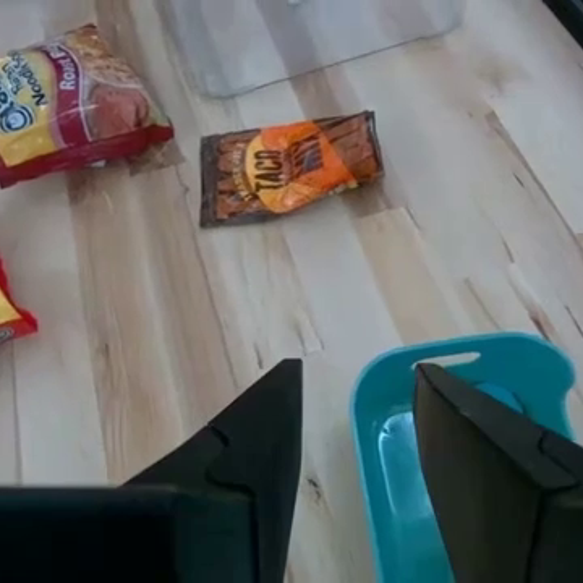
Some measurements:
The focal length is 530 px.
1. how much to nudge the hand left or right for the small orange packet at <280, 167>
left by 3 centimeters
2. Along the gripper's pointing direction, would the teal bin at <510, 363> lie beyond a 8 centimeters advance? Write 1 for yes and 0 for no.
1
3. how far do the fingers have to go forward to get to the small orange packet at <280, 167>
about 27 centimeters
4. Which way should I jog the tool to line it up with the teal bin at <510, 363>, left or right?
right
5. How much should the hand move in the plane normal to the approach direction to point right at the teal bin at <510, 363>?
right by 9 centimeters, down by 7 centimeters
